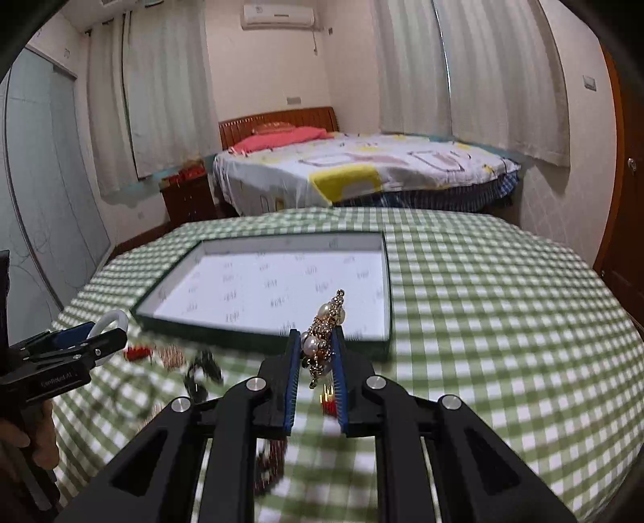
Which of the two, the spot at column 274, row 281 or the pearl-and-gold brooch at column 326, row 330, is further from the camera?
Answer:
spot at column 274, row 281
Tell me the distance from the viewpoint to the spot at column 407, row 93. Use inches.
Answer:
56.8
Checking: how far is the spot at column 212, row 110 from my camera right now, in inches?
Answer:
72.8
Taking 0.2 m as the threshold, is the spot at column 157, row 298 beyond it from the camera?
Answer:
Yep.
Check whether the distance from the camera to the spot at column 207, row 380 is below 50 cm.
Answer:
Yep.
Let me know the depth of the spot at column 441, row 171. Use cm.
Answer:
79.9
